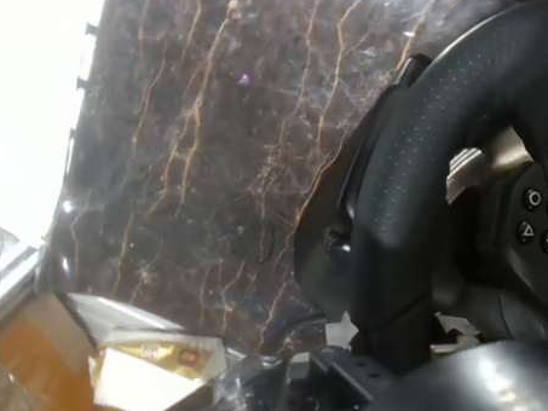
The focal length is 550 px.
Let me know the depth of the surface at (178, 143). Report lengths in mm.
446 millimeters
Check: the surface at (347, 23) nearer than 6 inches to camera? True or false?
false
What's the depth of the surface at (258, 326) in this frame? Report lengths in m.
0.519 meters
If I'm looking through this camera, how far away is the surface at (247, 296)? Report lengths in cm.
50.4 centimeters
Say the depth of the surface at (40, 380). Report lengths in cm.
50.3 centimeters
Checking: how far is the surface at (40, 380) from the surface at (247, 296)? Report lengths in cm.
19.9 centimeters
